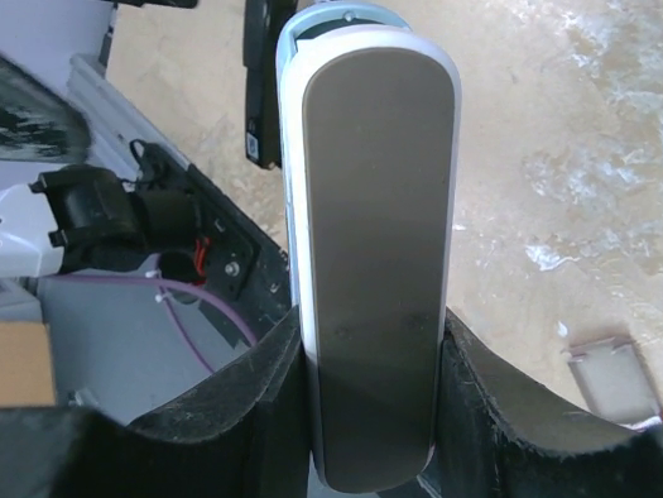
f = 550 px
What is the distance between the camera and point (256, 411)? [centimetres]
7.9 centimetres

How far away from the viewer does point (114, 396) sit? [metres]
0.763 metres

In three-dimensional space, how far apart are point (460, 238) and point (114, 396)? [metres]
0.578 metres

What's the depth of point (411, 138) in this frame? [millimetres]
88 millimetres

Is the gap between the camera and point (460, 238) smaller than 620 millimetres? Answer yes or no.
yes

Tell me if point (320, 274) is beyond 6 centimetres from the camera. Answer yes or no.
yes

